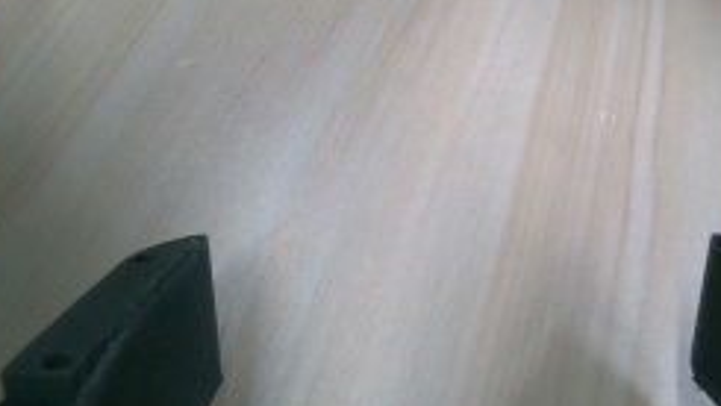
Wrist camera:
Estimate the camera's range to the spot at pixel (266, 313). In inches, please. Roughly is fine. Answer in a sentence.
Along the camera's viewing axis, the spot at pixel (266, 313) is 4 in out.
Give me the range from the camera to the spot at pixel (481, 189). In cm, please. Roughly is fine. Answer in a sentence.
The spot at pixel (481, 189) has a depth from the camera of 13 cm.
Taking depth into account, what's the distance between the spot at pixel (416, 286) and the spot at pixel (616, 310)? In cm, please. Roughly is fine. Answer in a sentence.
The segment joining the spot at pixel (416, 286) and the spot at pixel (616, 310) has a length of 4 cm.
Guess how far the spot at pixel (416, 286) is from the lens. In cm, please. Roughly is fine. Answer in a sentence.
The spot at pixel (416, 286) is at a depth of 12 cm.
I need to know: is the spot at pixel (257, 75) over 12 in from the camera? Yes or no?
no
